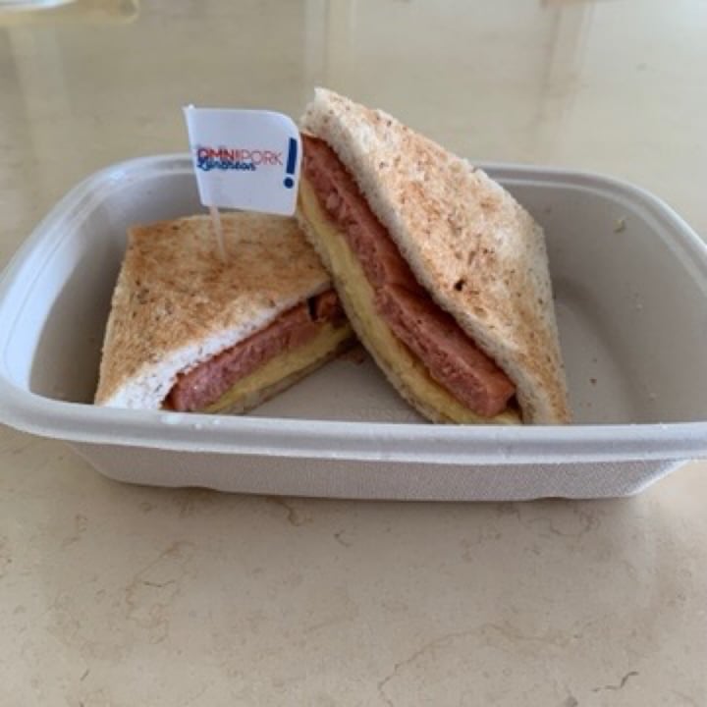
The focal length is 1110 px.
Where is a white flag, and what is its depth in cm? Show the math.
Position in the image: (245, 158)
Opposite edges: (185, 117), (297, 193)
Size in pixels = √((297 - 185)² + (193 - 117)²) = 135 px
Real size ≈ 3.8 cm
Depth = focal length · real size / size in pixels = 1110 · 3.8 / 135 = 31.2 cm
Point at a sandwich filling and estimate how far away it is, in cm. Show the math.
Position in the image: (405, 292)
Opposite edges: (302, 136), (495, 415)
Size in pixels = √((495 - 302)² + (415 - 136)²) = 339 px
Real size ≈ 10.0 cm
Depth = focal length · real size / size in pixels = 1110 · 10.0 / 339 = 32.7 cm
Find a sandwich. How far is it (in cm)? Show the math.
Position in the image: (433, 268)
Opposite edges: (315, 94), (539, 421)
Size in pixels = √((539 - 315)² + (421 - 94)²) = 396 px
Real size ≈ 11.9 cm
Depth = focal length · real size / size in pixels = 1110 · 11.9 / 396 = 33.4 cm
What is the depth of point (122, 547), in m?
0.292
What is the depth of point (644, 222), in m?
0.353
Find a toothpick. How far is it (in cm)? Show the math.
Position in the image: (218, 233)
Opposite edges: (213, 206), (223, 261)
Size in pixels = √((223 - 213)² + (261 - 206)²) = 56 px
Real size ≈ 1.7 cm
Depth = focal length · real size / size in pixels = 1110 · 1.7 / 56 = 33.7 cm
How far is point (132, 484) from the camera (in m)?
0.304
